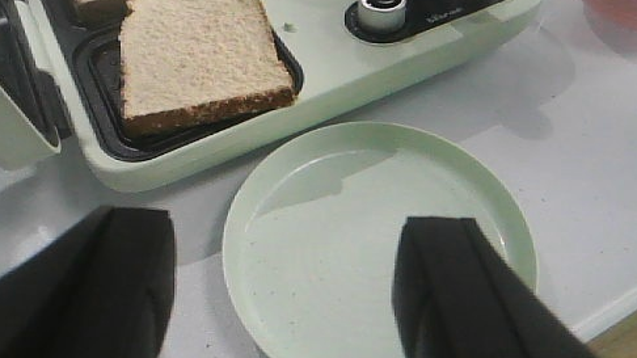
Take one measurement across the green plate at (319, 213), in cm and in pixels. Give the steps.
True size ~ 18.3 cm
Opposite edges: (263, 352), (470, 156)
Size in pixels = sqrt((470 - 263)**2 + (352 - 156)**2) = 285 px
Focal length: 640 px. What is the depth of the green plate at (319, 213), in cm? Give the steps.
Depth = focal length * true size / size in pixels = 640 * 18.3 / 285 = 41.1 cm
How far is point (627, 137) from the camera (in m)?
0.458
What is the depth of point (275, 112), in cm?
40.3
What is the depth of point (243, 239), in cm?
40.3
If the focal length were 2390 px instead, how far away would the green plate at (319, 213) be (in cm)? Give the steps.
Depth = focal length * true size / size in pixels = 2390 * 18.3 / 285 = 153.5 cm
